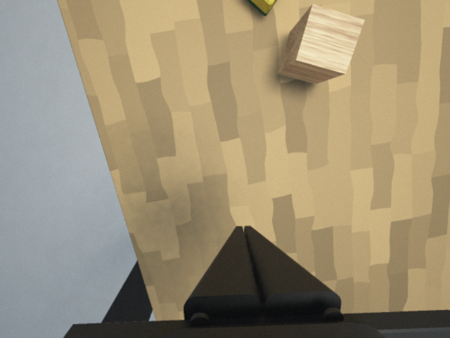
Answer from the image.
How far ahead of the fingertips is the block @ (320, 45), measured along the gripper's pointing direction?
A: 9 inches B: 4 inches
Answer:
B: 4 inches
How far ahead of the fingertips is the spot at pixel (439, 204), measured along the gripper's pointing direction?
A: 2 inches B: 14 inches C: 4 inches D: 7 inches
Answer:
D: 7 inches
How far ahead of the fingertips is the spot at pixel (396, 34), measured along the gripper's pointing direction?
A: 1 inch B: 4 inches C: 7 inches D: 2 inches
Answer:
C: 7 inches
